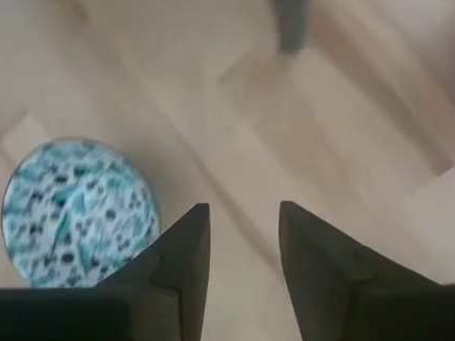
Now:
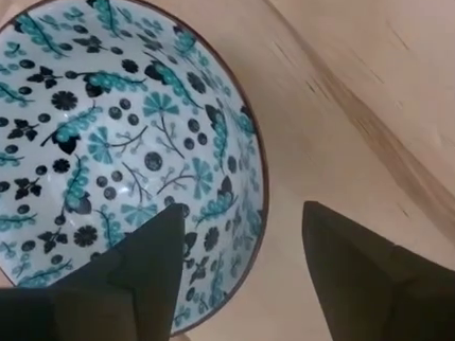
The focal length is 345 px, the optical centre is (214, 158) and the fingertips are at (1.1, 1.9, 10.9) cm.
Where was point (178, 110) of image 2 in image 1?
[126, 187]
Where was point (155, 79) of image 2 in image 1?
[114, 171]
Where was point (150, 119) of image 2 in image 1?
[110, 190]
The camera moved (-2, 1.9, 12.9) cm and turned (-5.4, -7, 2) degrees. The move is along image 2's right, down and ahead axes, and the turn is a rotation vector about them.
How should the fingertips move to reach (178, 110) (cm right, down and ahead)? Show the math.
In image 1: (126, 187)
Lens distortion: small
Without the rotation = (126, 187) rotated by (5.4, 7, -2) degrees = (170, 156)
Shift in y = 156 − 110 = 46 px
Pixels from centre = 156 − 158 = -2 px
Depth = (focal length × move down − pixels from centre × move ahead) / shift = (345 × 1.9 − (-2) × 12.9) / 46 = (655.5 − (-25.8)) / 46 = 681.3 / 46 = 14.8 cm
Right of the camera = (x − centre x) × depth / focal length = (178 − 214) × 14.8 / 345 = -1.5 cm
Down from the camera = (y − centre y) × depth / focal length = (110 − 158) × 14.8 / 345 = -2.1 cm
Offset = (right, down, depth) − fingertips = (-1.5, -2.1, 14.8) − (1.1, 1.9, 10.9) = (-2.6, -4.0, 3.9) cm
Is that point where the fingertips would close? no
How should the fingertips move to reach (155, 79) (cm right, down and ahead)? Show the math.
In image 1: (114, 171)
Lens distortion: small
Without the rotation = (114, 171) rotated by (5.4, 7, -2) degrees = (158, 141)
Shift in y = 141 − 79 = 62 px
Pixels from centre = 141 − 158 = -17 px
Depth = (focal length × move down − pixels from centre × move ahead) / shift = (345 × 1.9 − (-17) × 12.9) / 62 = (655.5 − (-219.3)) / 62 = 874.8 / 62 = 14.1 cm
Right of the camera = (x − centre x) × depth / focal length = (155 − 214) × 14.1 / 345 = -2.4 cm
Down from the camera = (y − centre y) × depth / focal length = (79 − 158) × 14.1 / 345 = -3.2 cm
Offset = (right, down, depth) − fingertips = (-2.4, -3.2, 14.1) − (1.1, 1.9, 10.9) = (-3.5, -5.1, 3.2) cm
Is that point where the fingertips would close? no
